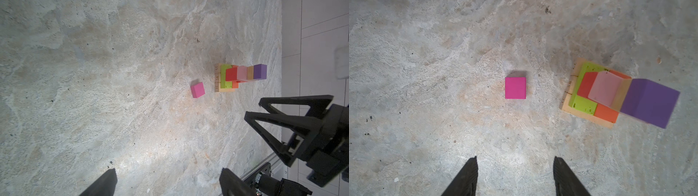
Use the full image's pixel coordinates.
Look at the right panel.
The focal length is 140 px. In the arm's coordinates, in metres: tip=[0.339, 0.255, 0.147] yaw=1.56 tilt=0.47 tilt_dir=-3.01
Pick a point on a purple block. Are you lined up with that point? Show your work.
Purple block: at (648, 102)
Spot straight below the gripper: (519, 118)
Offset right in the image ~ 0.105 m
Offset up in the image ~ 0.037 m
Image right, in the arm's axes = (cos(yaw), sin(yaw)) = (cos(1.56), sin(1.56)) = (0.011, 1.000)
Image up, in the arm's axes = (-sin(yaw), cos(yaw)) = (-1.000, 0.011)
Move = offset right * image right + offset up * image up = 0.105 * (0.011, 1.000) + 0.037 * (-1.000, 0.011) = (-0.036, 0.105) m
Goal = tip + move = (0.339, 0.255) + (-0.036, 0.105) = (0.303, 0.360) m
Length of the move = sqrt((-0.036)**2 + 0.105**2) = 0.111 m
Lined up (within 0.02 m)? 0.111 >= 0.02, so no
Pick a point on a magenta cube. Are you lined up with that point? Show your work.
Magenta cube: at (515, 88)
Spot straight below the gripper: (519, 118)
Offset right in the image ~ -0.005 m
Offset up in the image ~ 0.044 m
Image right, in the arm's axes = (cos(yaw), sin(yaw)) = (cos(1.56), sin(1.56)) = (0.011, 1.000)
Image up, in the arm's axes = (-sin(yaw), cos(yaw)) = (-1.000, 0.011)
Move = offset right * image right + offset up * image up = -0.005 * (0.011, 1.000) + 0.044 * (-1.000, 0.011) = (-0.044, -0.005) m
Goal = tip + move = (0.339, 0.255) + (-0.044, -0.005) = (0.295, 0.250) m
Length of the move = sqrt((-0.044)**2 + (-0.005)**2) = 0.044 m
Lined up (within 0.02 m)? 0.044 >= 0.02, so no
